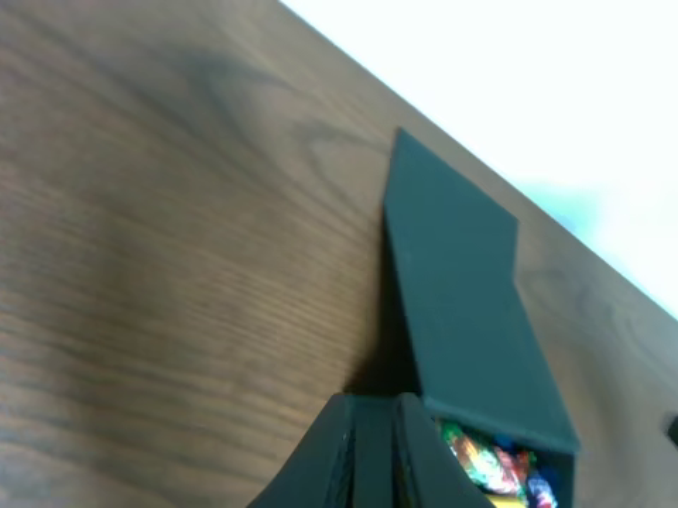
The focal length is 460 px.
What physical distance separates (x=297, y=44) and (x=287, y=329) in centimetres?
22.2

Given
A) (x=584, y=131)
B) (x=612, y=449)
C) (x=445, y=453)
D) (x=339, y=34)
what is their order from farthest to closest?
(x=612, y=449)
(x=584, y=131)
(x=339, y=34)
(x=445, y=453)

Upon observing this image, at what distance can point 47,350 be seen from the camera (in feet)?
0.764

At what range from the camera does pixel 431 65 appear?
0.405 metres

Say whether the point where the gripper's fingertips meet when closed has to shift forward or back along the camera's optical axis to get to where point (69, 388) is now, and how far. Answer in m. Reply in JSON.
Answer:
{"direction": "forward", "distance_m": 0.141}

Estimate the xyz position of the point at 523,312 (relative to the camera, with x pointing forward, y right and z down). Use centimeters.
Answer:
(45.5, 18.8, 6.0)

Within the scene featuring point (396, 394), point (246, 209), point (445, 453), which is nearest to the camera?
point (445, 453)

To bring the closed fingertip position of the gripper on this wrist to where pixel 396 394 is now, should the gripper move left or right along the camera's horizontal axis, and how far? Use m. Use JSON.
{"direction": "right", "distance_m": 0.041}

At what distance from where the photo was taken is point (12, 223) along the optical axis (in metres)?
0.233

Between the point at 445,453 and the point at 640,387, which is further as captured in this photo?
the point at 640,387

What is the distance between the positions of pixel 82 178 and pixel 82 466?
5.82 inches

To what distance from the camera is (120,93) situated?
275mm

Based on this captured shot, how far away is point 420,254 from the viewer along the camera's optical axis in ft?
1.276

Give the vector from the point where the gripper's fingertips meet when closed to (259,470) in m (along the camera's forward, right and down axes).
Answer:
(0.192, -0.055, 0.101)

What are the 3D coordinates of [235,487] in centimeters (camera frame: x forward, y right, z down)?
(27.6, -6.1, 13.9)

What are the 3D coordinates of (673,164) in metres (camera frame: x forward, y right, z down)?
(0.467, 0.361, -0.097)

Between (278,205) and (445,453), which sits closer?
(445,453)

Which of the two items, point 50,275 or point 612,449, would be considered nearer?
point 50,275

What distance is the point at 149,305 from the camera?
0.870 ft

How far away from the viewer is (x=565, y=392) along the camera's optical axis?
52.9cm

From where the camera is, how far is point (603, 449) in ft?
1.857

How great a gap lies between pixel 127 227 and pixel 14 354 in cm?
8.2

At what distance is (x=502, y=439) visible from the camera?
32.7cm

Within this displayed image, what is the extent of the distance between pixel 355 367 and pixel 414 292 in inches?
2.84

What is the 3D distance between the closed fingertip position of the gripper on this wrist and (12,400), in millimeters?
204

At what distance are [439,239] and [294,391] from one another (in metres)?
0.197

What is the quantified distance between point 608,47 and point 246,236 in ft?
1.065
